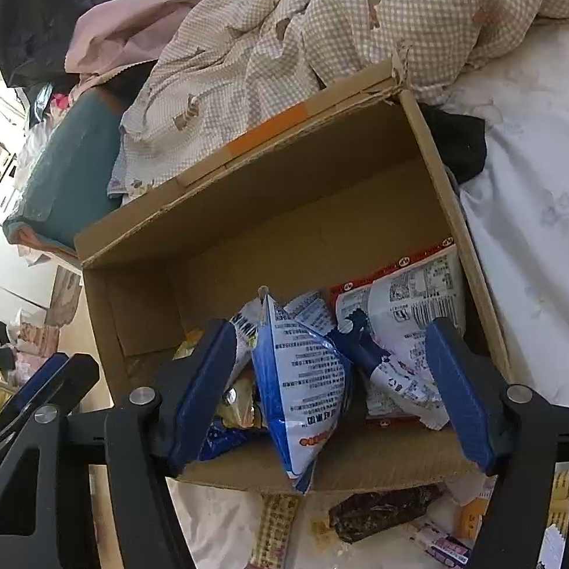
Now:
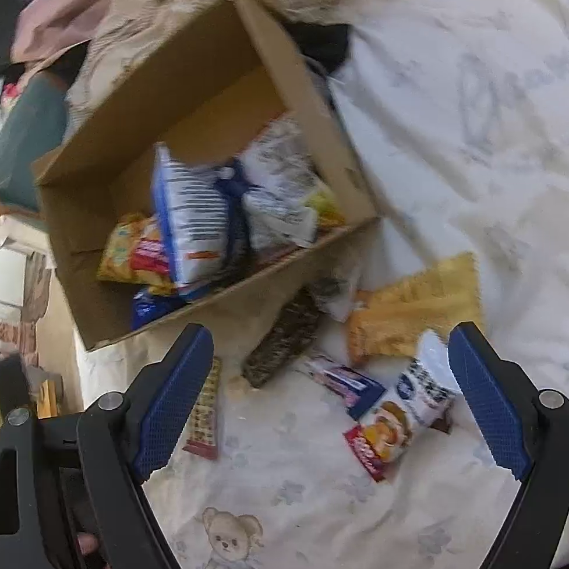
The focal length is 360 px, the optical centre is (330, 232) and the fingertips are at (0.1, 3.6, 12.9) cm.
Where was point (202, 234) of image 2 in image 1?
[318, 415]
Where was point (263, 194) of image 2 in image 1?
[394, 365]
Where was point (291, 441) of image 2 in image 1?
out of view
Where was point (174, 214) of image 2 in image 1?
[286, 390]
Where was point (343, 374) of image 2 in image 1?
[450, 548]
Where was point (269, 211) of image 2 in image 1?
[403, 393]
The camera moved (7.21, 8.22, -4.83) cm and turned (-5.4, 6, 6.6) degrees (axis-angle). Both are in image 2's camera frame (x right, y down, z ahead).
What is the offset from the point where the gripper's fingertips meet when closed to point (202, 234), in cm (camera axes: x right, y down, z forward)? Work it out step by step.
Same point in image 1: (318, 415)
Lens distortion: too large to triangulate
Depth by eye ≈ 23.4 cm
Right of the camera ≈ -8.7 cm
Down from the camera ≈ 0.2 cm
From the fingertips = (right, down, depth) − fingertips = (-8.7, 0.2, 23.4) − (0.1, 3.6, 12.9) = (-8.8, -3.4, 10.5) cm
Between the fingers? no
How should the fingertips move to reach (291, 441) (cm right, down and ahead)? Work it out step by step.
Same point in image 1: out of view, so can't triangulate
Depth by eye ≈ 23.7 cm
Right of the camera ≈ -2.9 cm
Down from the camera ≈ 15.7 cm
From the fingertips = (right, down, depth) − fingertips = (-2.9, 15.7, 23.7) − (0.1, 3.6, 12.9) = (-3.0, 12.1, 10.8) cm
Between the fingers? no
